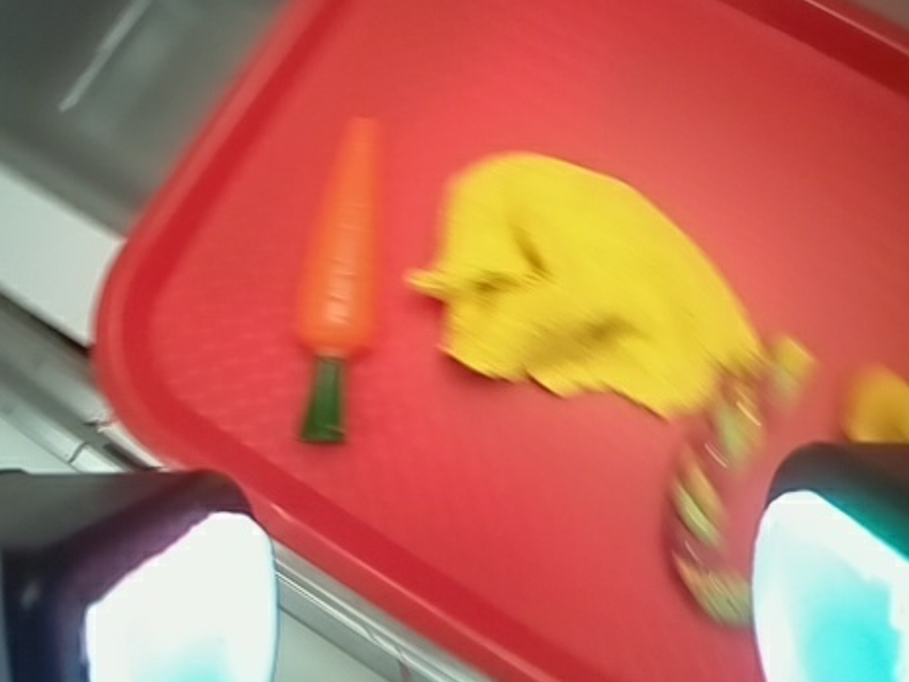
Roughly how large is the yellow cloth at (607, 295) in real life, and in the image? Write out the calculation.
Real size ≈ 12.6 cm
Edge pixels: (443, 241), (761, 347)
Apparent size = sqrt((761 - 443)^2 + (347 - 241)^2) = 335 px
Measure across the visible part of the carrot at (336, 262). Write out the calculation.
Real size ≈ 11.5 cm
Edge pixels: (333, 442), (339, 150)
Apparent size = sqrt((339 - 333)^2 + (442 - 150)^2) = 292 px
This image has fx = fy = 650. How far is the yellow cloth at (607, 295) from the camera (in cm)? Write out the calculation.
Distance = focal length * real size / apparent size = 650 * 12.6 / 335 = 24.4 cm
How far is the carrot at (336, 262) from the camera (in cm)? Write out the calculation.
Distance = focal length * real size / apparent size = 650 * 11.5 / 292 = 25.6 cm
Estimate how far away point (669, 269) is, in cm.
24.5
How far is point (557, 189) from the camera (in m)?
0.250
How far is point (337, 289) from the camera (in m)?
0.238
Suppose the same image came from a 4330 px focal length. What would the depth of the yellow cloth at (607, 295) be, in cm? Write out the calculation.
Distance = focal length * real size / apparent size = 4330 * 12.6 / 335 = 162.9 cm
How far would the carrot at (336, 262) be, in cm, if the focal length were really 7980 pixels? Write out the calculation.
Distance = focal length * real size / apparent size = 7980 * 11.5 / 292 = 314.3 cm
